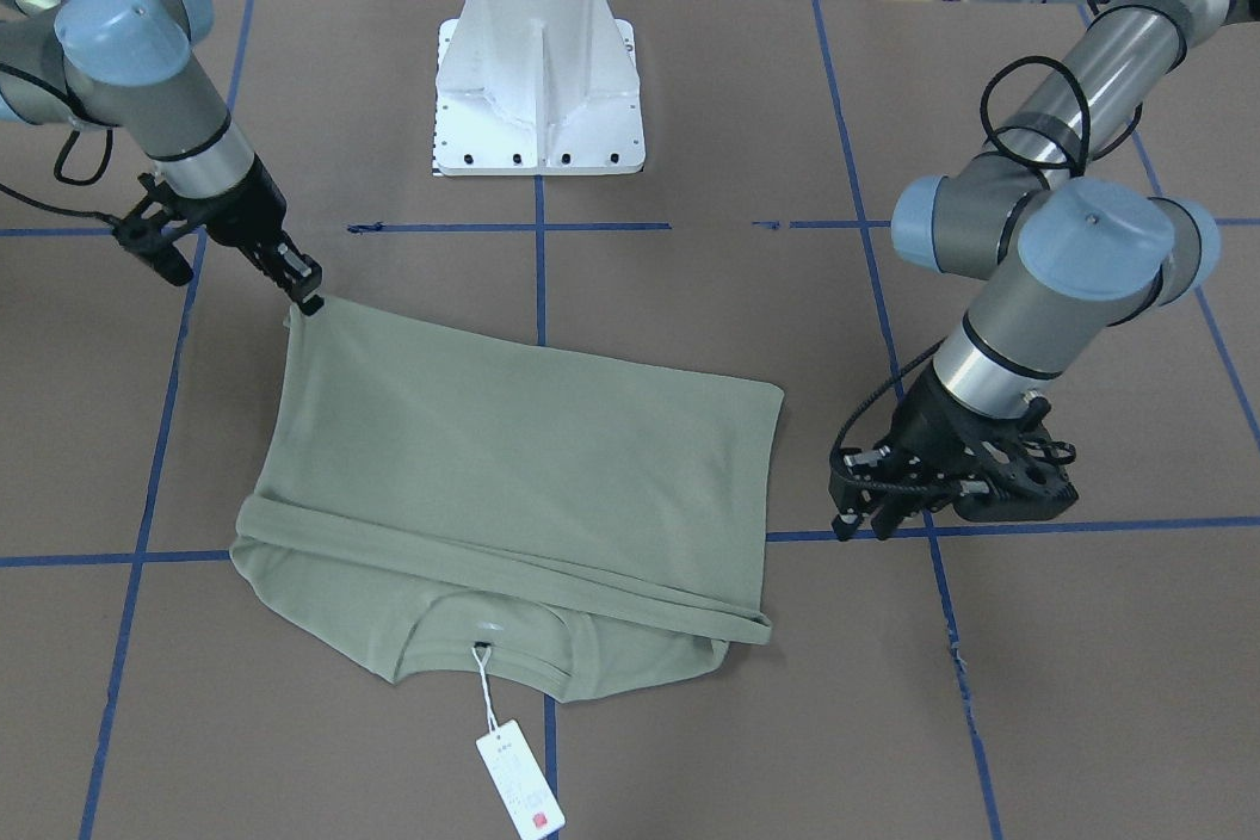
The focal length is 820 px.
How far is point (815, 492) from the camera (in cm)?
87.3
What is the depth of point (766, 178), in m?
1.047
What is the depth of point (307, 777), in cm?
73.3
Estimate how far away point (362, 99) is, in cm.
107.0
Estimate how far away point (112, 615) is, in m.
0.783
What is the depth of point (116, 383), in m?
0.885
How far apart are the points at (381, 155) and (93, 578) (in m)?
0.583
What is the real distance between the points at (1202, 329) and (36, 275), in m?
1.356
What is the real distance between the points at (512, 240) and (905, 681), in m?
0.648
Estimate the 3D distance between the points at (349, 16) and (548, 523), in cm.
78.4
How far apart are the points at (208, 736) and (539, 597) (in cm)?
32.4
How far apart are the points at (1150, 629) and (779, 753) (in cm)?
40.1
